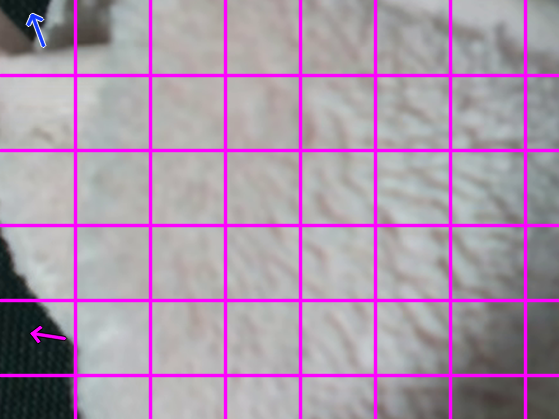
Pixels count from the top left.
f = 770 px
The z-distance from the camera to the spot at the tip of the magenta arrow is 166 millimetres.
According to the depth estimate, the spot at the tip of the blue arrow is 150 millimetres from the camera.
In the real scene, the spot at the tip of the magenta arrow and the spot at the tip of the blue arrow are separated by 65 millimetres, point to point.
